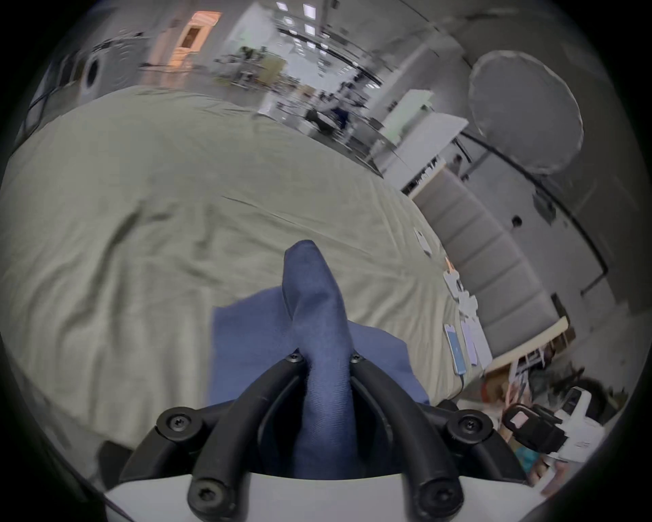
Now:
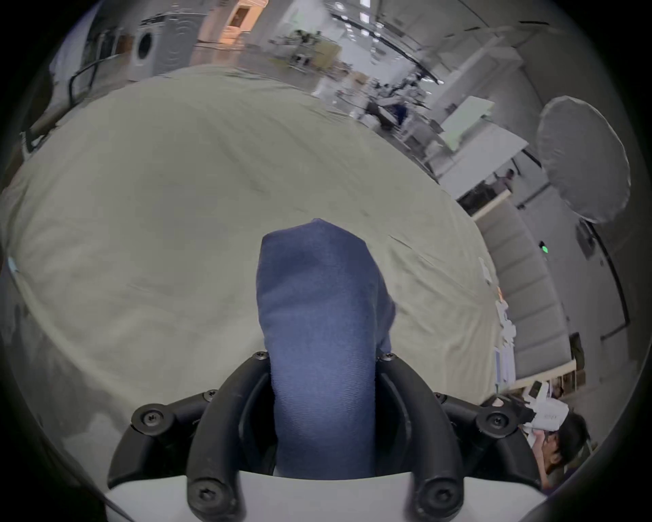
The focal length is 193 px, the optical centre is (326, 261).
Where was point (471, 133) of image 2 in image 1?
[412, 125]
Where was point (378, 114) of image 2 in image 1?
[317, 119]
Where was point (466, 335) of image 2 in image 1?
[374, 312]
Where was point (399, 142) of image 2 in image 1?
[340, 145]
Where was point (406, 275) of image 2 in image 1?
[232, 230]
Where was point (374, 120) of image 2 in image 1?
[311, 126]
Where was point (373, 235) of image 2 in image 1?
[193, 193]
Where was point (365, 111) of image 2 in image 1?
[304, 119]
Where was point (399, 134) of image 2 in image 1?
[340, 137]
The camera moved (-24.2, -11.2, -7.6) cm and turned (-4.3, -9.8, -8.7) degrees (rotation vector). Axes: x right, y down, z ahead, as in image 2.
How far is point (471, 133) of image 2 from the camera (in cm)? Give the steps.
Match in image 1: (412, 125)
Lens distortion: too large to triangulate
Depth ≈ 248.6 cm
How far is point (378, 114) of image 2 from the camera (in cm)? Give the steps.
Match in image 1: (317, 119)
Lens distortion: too large to triangulate
Depth ≈ 288.1 cm
